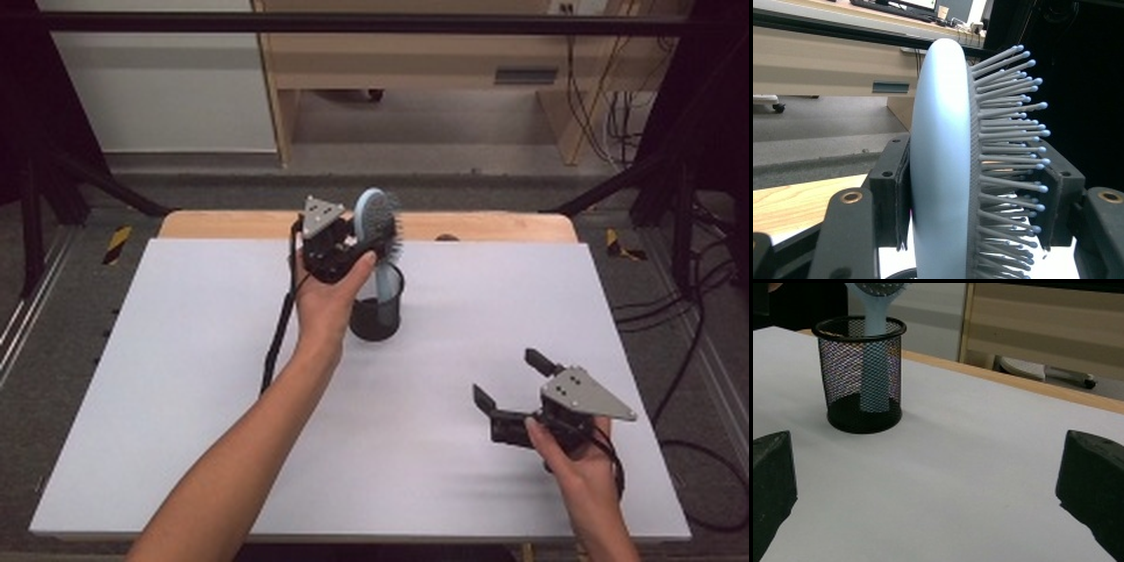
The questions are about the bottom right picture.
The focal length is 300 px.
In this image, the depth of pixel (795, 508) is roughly 20.3 cm.
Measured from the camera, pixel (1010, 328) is 143.2 cm away.
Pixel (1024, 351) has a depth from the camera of 145.6 cm.
